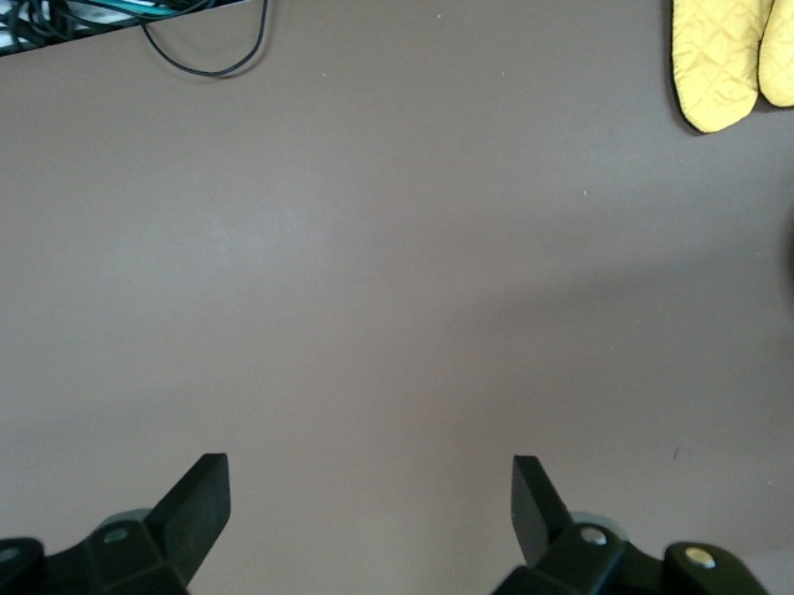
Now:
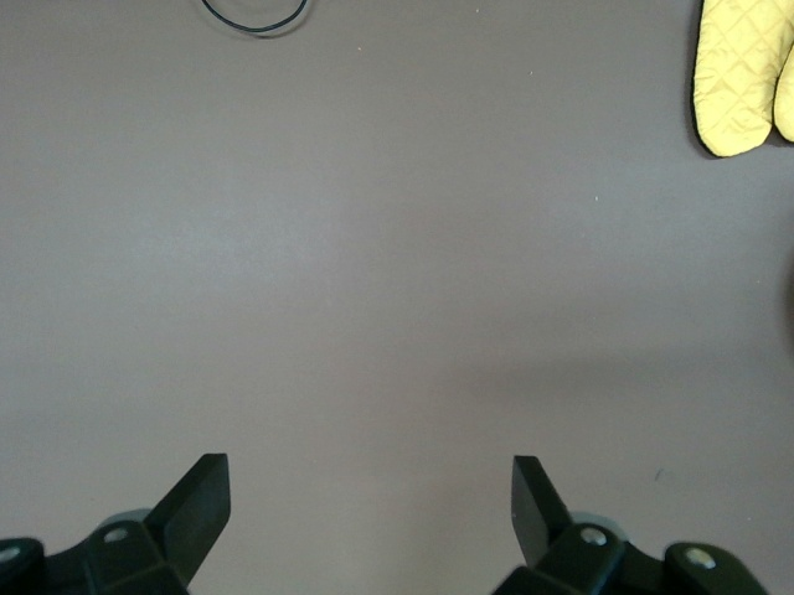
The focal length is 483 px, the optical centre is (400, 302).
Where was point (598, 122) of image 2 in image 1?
[578, 114]
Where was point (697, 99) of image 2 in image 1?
[678, 77]
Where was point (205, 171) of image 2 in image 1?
[190, 222]
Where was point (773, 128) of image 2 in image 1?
[760, 95]
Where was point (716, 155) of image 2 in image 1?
[703, 132]
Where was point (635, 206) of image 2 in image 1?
[625, 195]
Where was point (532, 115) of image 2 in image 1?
[509, 118]
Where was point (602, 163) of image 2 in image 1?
[586, 156]
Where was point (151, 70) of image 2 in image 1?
[120, 128]
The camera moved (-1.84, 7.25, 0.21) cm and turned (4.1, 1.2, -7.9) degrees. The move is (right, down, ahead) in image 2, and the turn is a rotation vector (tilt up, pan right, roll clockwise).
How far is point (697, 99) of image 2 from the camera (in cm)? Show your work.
Match in image 1: (678, 77)
Lens distortion: small
Corrected for the turn = (678, 77) rotated by (-4.1, -1.2, 7.9) degrees = (682, 158)
Disparity in y = 158 - 99 = 59 px
Pixels from centre = 158 - 302 = -144 px
Depth = (focal length · move down - pixels from centre · move ahead) / disparity = (483 · 7.25 - (-144) · 0.21) / 59 = (3501.75 - (-30.24)) / 59 = 3531.99 / 59 = 59.9 cm
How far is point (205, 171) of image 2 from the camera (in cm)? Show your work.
Match in image 1: (190, 222)
Lens distortion: small
Corrected for the turn = (190, 222) rotated by (-4.1, -1.2, 7.9) degrees = (191, 228)
Disparity in y = 228 - 171 = 57 px
Pixels from centre = 228 - 302 = -74 px
Depth = (focal length · move down - pixels from centre · move ahead) / disparity = (483 · 7.25 - (-74) · 0.21) / 57 = (3501.75 - (-15.54)) / 57 = 3517.29 / 57 = 61.7 cm
